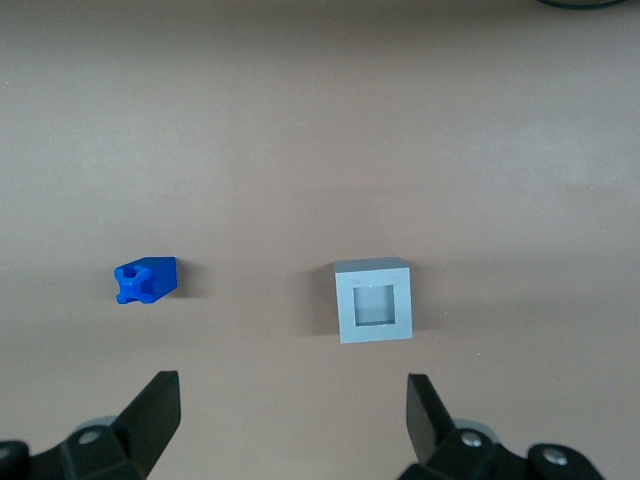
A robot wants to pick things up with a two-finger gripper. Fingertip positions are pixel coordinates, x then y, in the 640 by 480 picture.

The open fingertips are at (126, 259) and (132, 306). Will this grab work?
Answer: Yes

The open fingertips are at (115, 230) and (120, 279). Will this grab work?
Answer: No

